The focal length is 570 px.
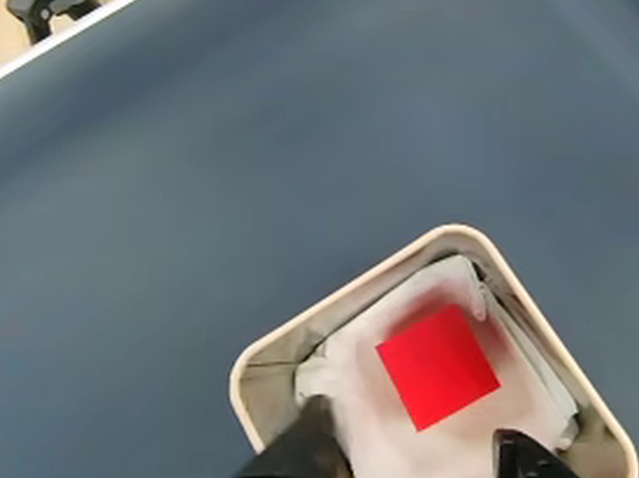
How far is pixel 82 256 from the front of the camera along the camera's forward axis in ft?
0.727

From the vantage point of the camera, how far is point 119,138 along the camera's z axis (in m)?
0.224

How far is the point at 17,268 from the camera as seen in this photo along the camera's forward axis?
226mm

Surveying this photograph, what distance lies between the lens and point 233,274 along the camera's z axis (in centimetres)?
20.9

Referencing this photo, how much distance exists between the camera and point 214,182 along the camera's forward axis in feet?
0.704

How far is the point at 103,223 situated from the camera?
8.72 inches

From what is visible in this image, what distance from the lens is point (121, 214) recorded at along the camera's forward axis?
22.0cm

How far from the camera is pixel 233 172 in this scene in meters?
0.213
